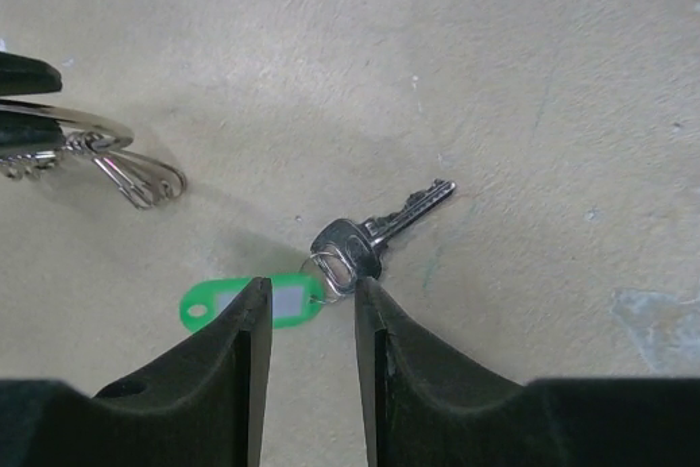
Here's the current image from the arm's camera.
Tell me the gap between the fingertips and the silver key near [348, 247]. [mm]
~35 mm.
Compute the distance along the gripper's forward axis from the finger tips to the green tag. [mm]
~16 mm.
